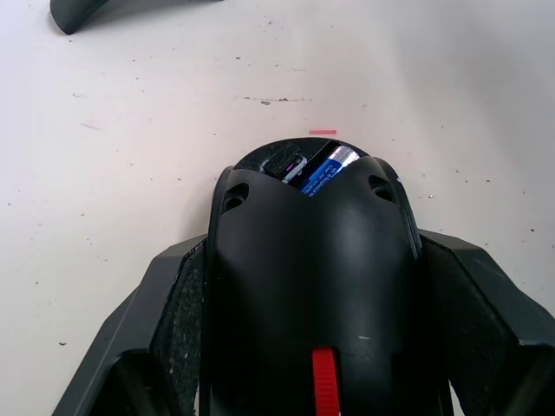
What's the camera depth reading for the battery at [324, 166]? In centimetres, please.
10.4
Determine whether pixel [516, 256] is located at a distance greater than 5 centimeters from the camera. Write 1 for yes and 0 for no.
1
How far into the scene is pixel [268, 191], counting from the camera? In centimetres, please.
9.7
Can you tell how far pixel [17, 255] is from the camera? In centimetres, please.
11.4
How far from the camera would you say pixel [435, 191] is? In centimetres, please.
12.2
